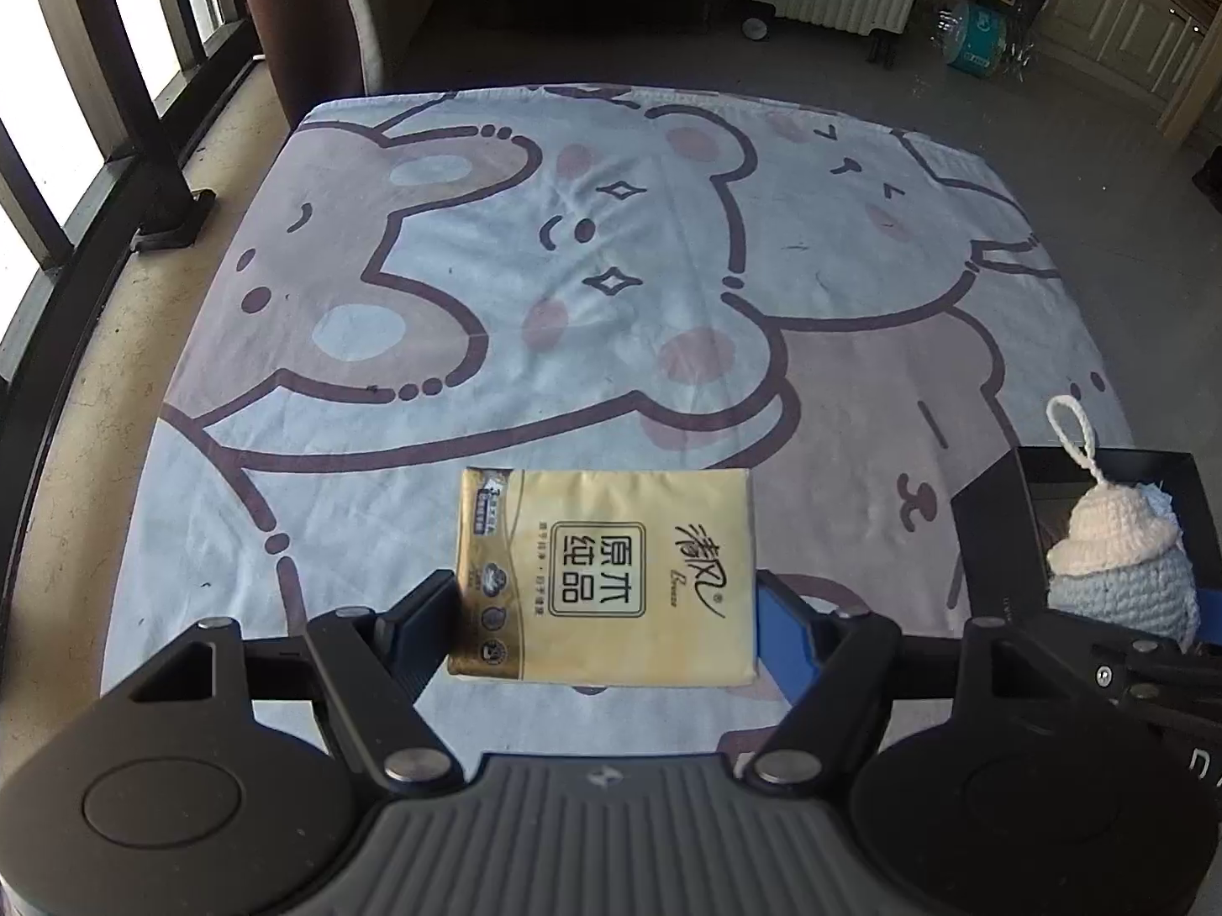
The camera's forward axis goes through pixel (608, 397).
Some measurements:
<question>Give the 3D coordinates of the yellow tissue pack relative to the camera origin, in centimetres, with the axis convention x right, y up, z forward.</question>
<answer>(-0.3, -3.1, 13.8)</answer>
